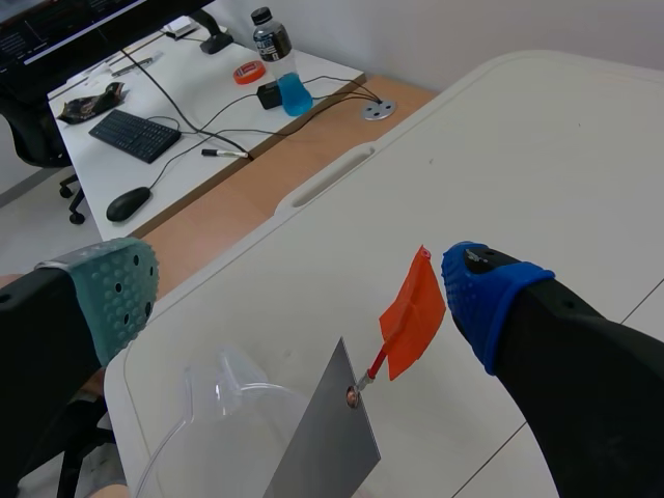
How big is the depth gap between the point at <312, 75> and the point at <248, 194>? 21.0 cm.
Work out how far the point at <296, 157> is from the keyboard located at <136, 134>. 52.7 cm.
Tell me which of the keyboard located at <136, 134> and the point at <321, 267> sits nearer to the lens. The point at <321, 267>.
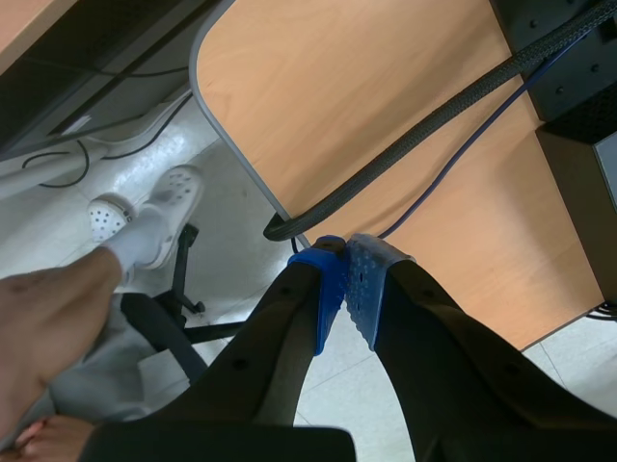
How big is the depth gap between the point at <45, 176> and the wooden desk located at <386, 125>? 52.7 cm.
Work out how far the wooden desk located at <386, 125> is from the point at <45, 176>. 86.3 cm.
Tell me which of the point at <35, 108> and the point at <304, 137> sits nearer to the lens. The point at <304, 137>.
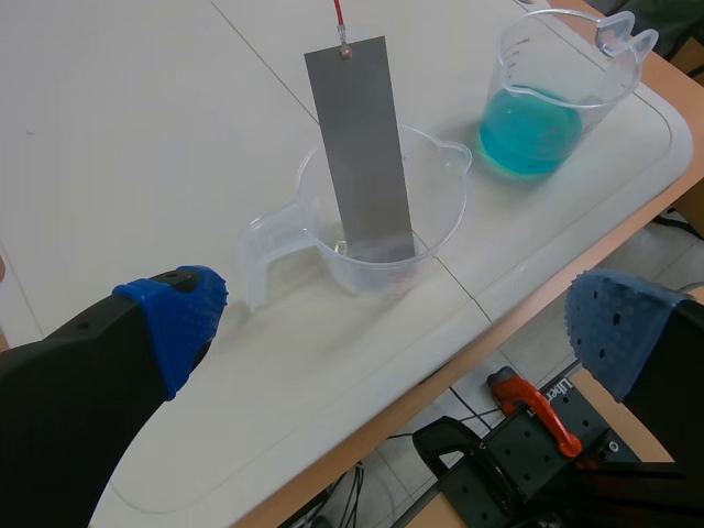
How big is the depth gap between the point at <349, 29> and the point at <553, 77>? 6.7 cm.
Work out how far the point at <349, 29> is from the plate located at <363, 149>. 23.0 cm.
Tell me which of the point at <264, 23> and the plate located at <363, 149> sits nearer to the lens. The plate located at <363, 149>.
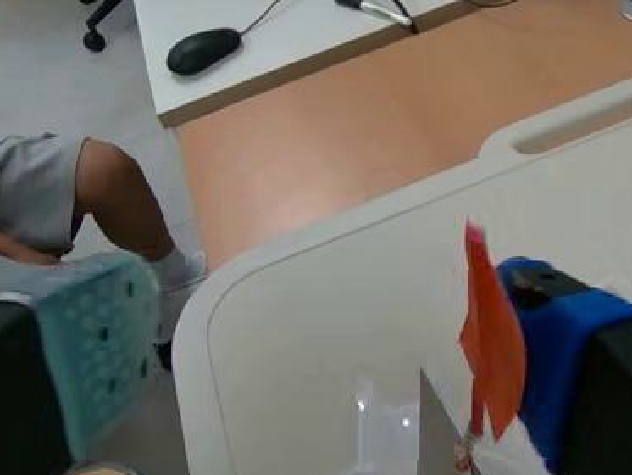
How big is the depth gap between the point at <27, 236> and the point at <221, 382>? 81.1 cm.
Work out how far the point at <351, 134> is from the point at <7, 14>. 259.1 cm.
Tell me which of the point at <107, 226> and the point at <7, 14> sits nearer to the lens. The point at <107, 226>.
